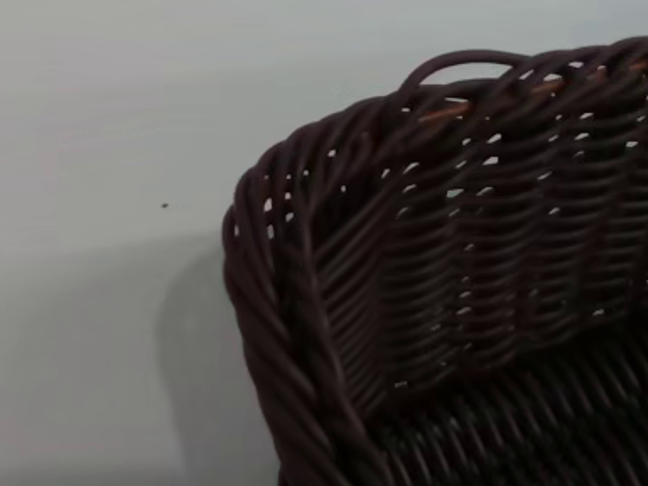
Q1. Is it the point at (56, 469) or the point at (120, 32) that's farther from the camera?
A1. The point at (120, 32)

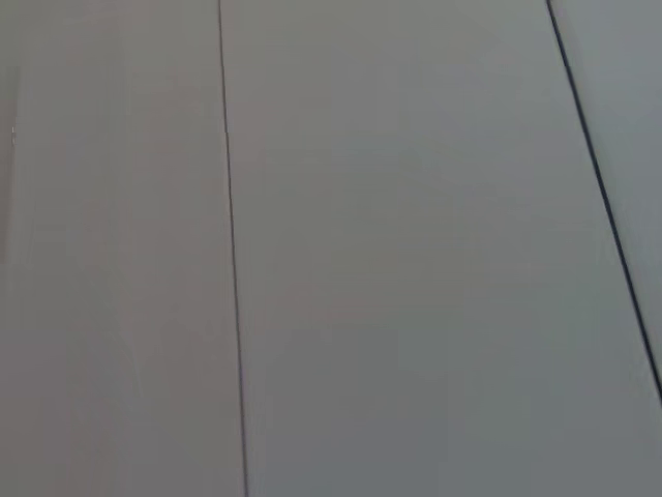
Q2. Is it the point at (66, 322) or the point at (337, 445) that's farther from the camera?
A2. The point at (66, 322)

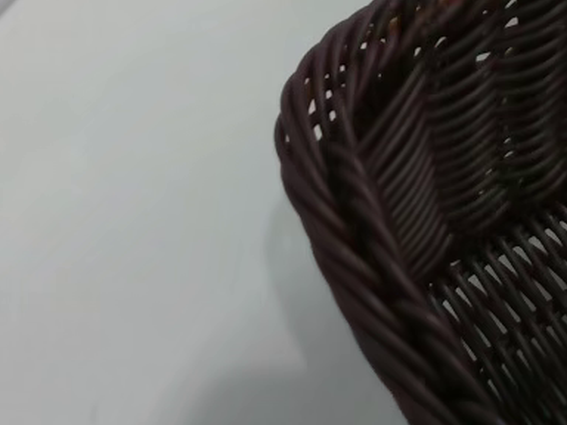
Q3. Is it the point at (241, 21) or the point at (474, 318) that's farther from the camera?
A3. The point at (241, 21)

